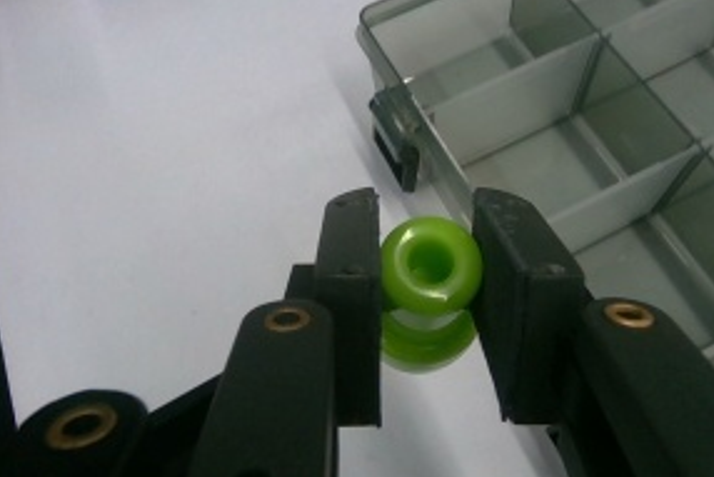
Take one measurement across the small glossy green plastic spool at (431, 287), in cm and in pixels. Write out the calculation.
Actual size ≈ 2.9 cm
Edges: (431, 218), (431, 368)
Apparent size = 368 - 218 = 150 px
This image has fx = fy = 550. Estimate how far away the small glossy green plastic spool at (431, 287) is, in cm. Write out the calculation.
Depth = focal length * actual size / apparent size = 550 * 2.9 / 150 = 10.6 cm
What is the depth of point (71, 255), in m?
0.207
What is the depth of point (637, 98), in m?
0.169
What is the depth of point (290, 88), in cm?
22.7
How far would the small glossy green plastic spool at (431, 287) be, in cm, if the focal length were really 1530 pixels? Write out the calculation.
Depth = focal length * actual size / apparent size = 1530 * 2.9 / 150 = 29.6 cm
